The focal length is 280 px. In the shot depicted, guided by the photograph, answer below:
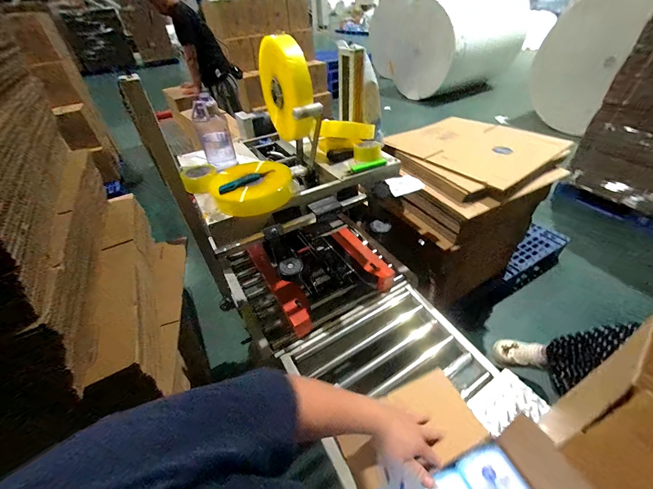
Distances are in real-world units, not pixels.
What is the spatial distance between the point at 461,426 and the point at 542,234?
1718 millimetres

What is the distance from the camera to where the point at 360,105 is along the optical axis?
112.5 centimetres

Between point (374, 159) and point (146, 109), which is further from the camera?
point (374, 159)

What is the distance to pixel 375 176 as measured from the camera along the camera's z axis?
37.43 inches

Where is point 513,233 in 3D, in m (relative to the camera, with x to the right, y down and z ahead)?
(0.934, -0.056, 1.374)

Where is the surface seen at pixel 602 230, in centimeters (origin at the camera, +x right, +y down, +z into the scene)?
(203.3, -10.6, 203.3)

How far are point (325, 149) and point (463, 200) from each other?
55.1cm

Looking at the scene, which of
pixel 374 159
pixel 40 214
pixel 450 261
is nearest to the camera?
pixel 40 214

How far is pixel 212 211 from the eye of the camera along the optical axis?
0.78 m

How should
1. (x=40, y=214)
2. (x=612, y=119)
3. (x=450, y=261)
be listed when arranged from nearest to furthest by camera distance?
(x=40, y=214) < (x=450, y=261) < (x=612, y=119)

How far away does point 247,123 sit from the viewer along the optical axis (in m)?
1.15

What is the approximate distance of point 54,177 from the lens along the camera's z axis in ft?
1.58

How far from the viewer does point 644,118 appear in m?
1.77

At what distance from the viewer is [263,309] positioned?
108.8 centimetres

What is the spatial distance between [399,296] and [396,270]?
0.13m

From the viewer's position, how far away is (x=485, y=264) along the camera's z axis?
56.41 inches

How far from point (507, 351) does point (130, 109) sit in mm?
1640

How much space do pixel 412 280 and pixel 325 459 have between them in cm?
84.0

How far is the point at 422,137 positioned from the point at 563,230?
1.68 meters

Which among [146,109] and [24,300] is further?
[146,109]

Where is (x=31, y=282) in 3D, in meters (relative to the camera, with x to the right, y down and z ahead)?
(-0.325, 0.041, 0.304)

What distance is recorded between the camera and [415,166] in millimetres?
1166

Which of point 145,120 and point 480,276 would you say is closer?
point 145,120
